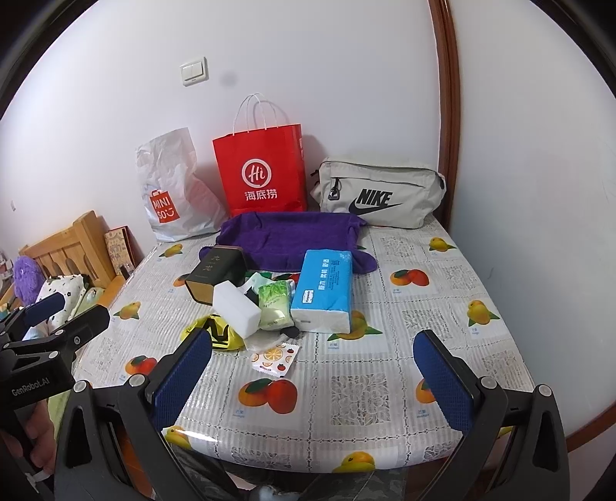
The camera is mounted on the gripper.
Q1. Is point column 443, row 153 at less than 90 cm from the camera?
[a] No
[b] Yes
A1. b

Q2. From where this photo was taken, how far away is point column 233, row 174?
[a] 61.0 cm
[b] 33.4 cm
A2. a

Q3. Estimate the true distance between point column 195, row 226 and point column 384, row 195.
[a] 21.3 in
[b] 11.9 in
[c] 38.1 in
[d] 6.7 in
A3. a

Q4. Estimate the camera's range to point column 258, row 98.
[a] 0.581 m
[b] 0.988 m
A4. a

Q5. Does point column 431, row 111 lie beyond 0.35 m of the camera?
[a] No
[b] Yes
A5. b

